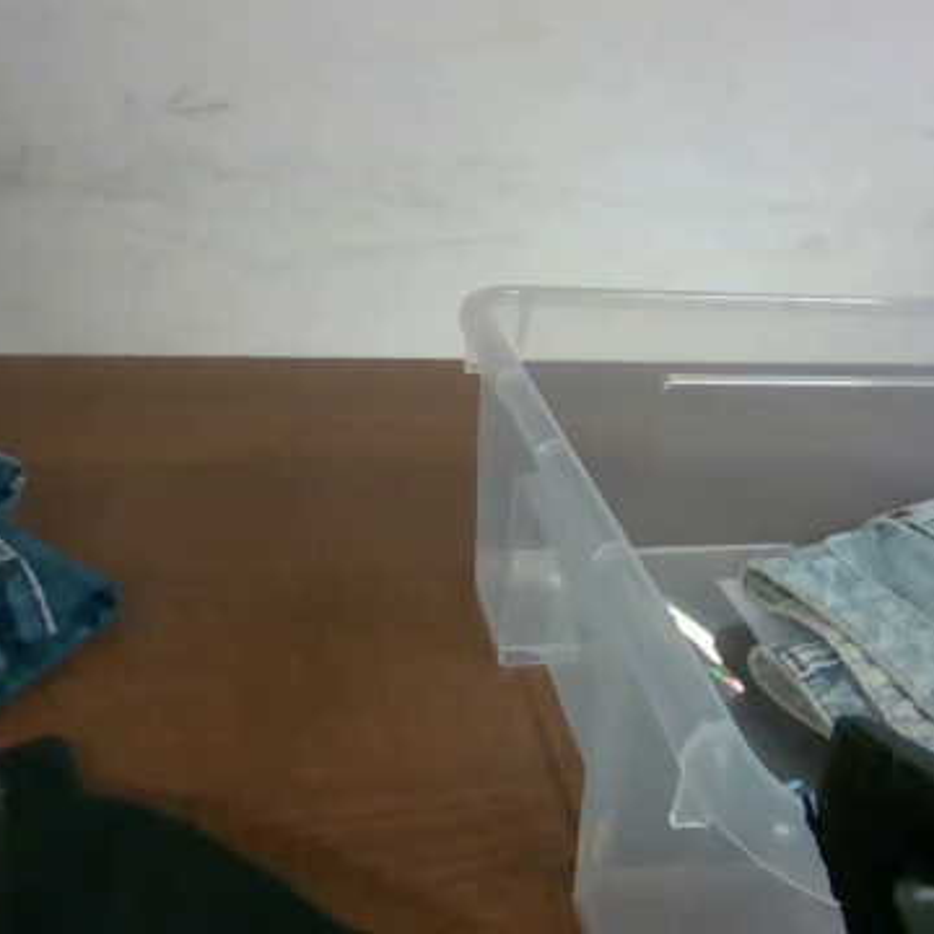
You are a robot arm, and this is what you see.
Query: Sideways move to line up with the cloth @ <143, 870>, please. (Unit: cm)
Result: 8 cm left
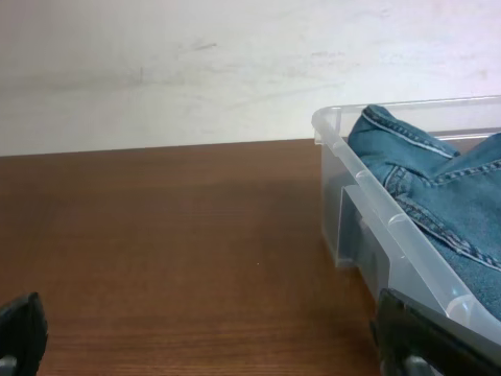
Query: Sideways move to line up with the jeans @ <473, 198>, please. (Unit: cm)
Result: 20 cm right
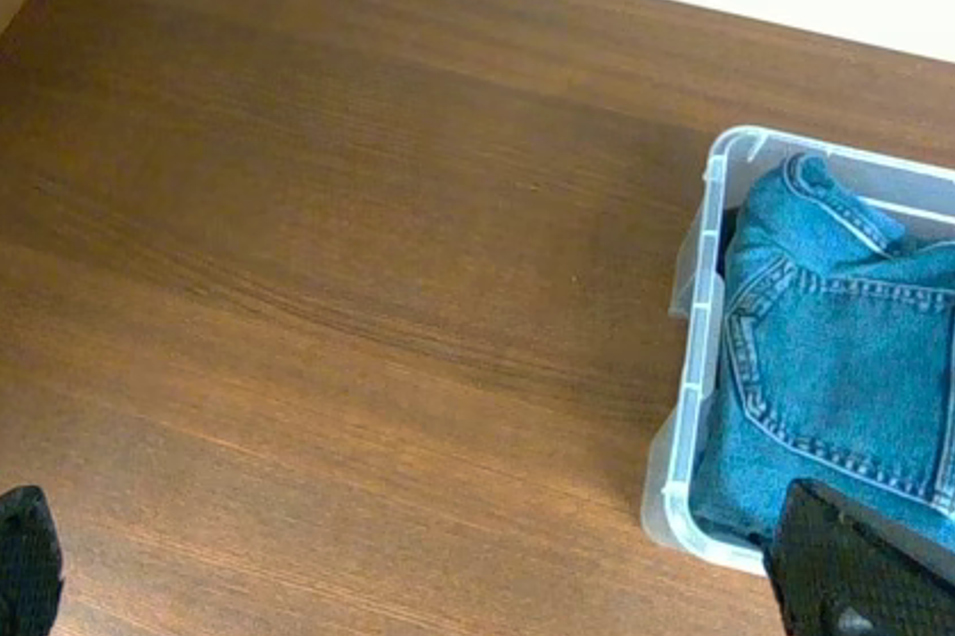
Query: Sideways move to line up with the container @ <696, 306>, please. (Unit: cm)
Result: 16 cm right
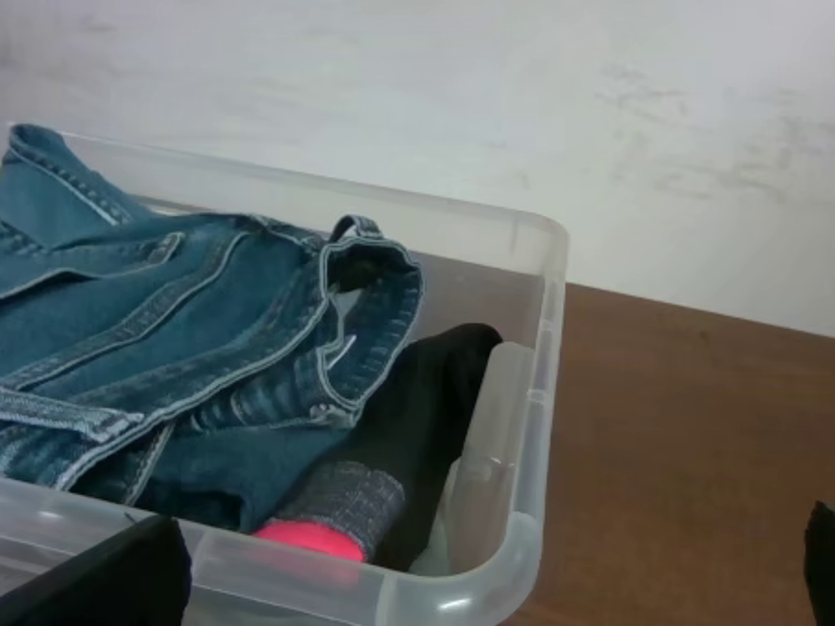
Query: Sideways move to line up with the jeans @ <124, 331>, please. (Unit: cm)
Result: 15 cm left
